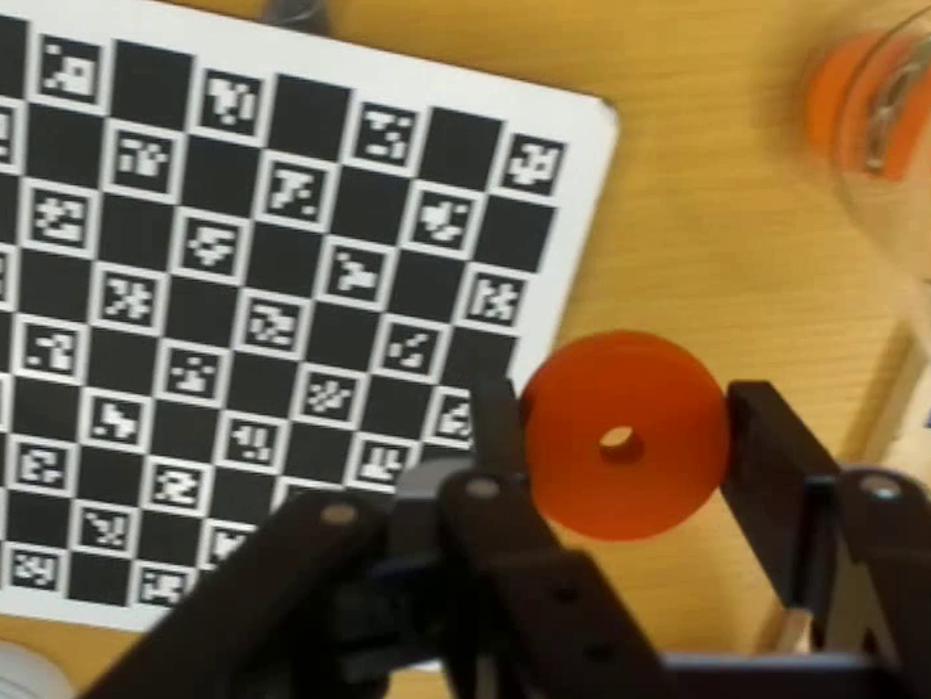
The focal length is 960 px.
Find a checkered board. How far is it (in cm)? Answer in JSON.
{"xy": [82, 256], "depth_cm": 26.2}
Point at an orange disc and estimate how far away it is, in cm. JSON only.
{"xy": [624, 405], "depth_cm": 16.2}
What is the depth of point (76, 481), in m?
0.293
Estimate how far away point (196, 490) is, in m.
0.296
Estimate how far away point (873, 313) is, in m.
0.299
